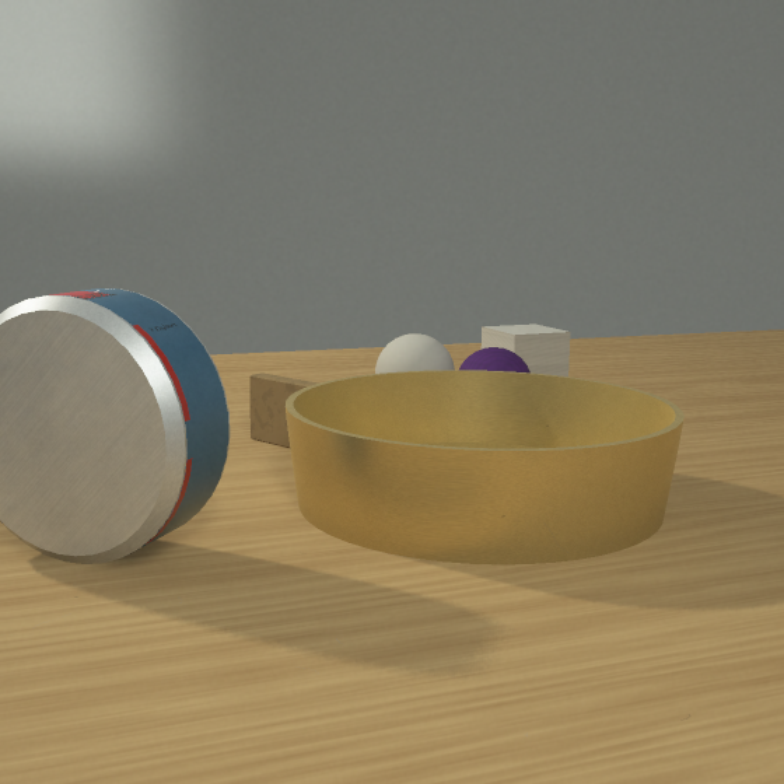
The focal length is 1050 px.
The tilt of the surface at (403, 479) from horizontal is 83°.
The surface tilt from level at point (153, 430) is 90°.
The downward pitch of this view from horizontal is 11°.
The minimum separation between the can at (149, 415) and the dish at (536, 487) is 3.1cm.
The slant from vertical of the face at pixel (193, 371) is 29°.
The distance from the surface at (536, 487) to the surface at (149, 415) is 12.1cm.
